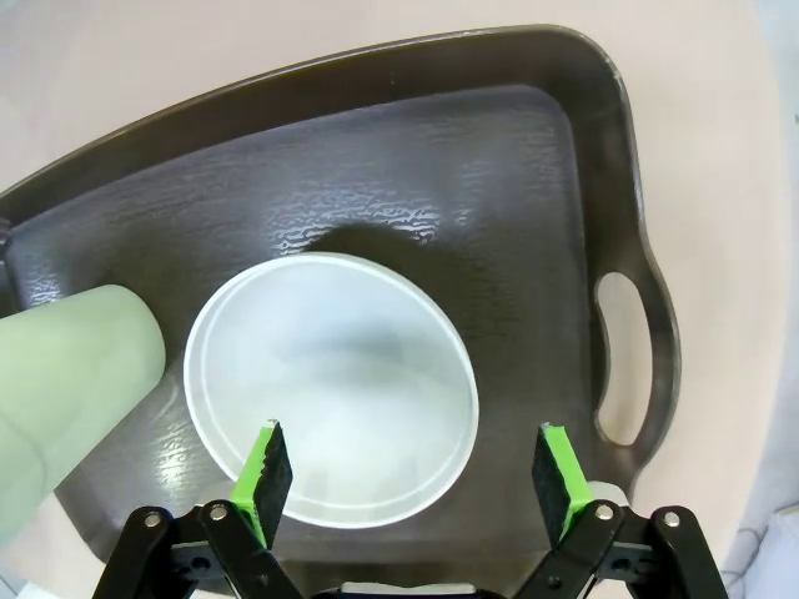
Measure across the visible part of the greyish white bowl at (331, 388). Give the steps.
Actual span ~ 11.3 cm
Opposite edges: (205, 304), (461, 471)
Span in the image = sqrt((461 - 205)**2 + (471 - 304)**2) = 306 px
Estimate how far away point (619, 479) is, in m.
0.200
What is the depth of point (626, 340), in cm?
19.1
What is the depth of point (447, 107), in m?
0.179
